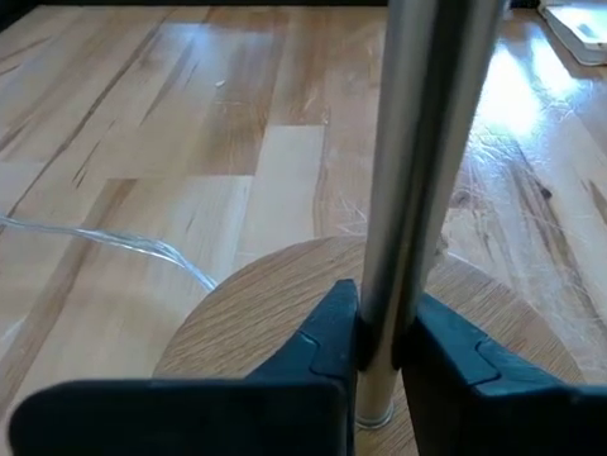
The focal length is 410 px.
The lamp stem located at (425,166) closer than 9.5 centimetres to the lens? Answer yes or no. yes
